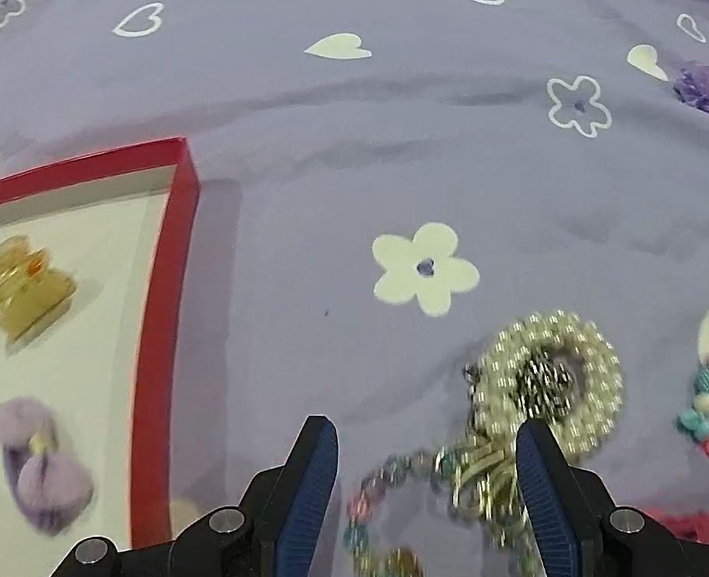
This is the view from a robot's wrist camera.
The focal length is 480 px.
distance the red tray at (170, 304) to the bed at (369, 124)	13cm
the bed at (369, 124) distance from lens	23cm
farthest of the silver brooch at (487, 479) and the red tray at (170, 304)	the red tray
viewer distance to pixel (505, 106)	24cm
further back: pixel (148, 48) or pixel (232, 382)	pixel (148, 48)
